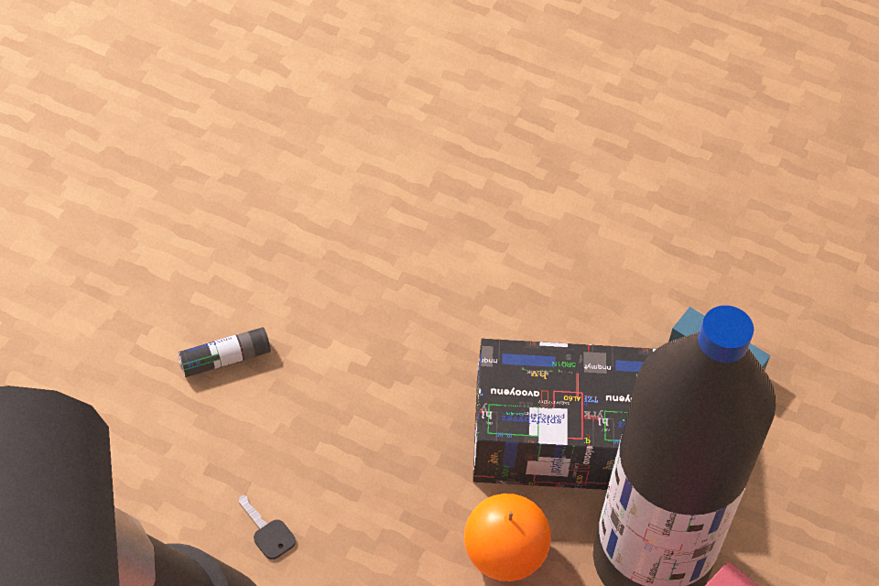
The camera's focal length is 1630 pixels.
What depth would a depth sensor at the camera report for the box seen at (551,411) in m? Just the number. 1.20
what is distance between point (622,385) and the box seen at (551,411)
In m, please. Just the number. 0.06
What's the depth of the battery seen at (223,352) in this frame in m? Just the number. 1.28
